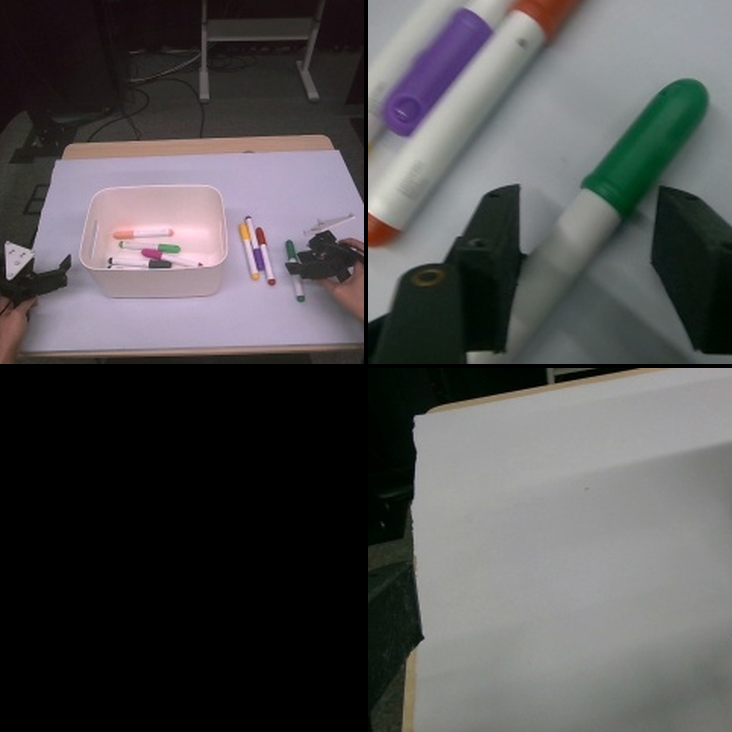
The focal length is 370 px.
Which sits closer to the camera, the spot at pixel (537,24) or the spot at pixel (664,225), in this frame?
A: the spot at pixel (537,24) B: the spot at pixel (664,225)
B
If you stretched a string from the spot at pixel (664,225) straight to the green-capped marker @ (617,187), how long would it be?
A: 0.02 meters B: 0.01 meters C: 0.05 meters
A
Along the viewing direction, how far away is the green-capped marker @ (617,187)?
A: 0.11 meters B: 0.56 meters C: 0.18 meters D: 0.32 meters
A
what's the real distance the spot at pixel (668,143) to the spot at pixel (542,308)
A: 0.06 meters B: 0.03 meters
A
Could you estimate how far the spot at pixel (668,143) is from the camera?
A: 0.03 meters B: 0.07 meters C: 0.11 meters D: 0.05 meters
C
I'm wondering how far the spot at pixel (559,351) is from the spot at pixel (729,232).
A: 0.04 meters B: 0.06 meters
B
How far from the camera would you say the spot at pixel (559,351) is?
A: 0.05 meters B: 0.16 meters C: 0.07 meters D: 0.11 meters
D
Find the depth of the spot at pixel (542,308).
A: 0.10 meters B: 0.16 meters
A
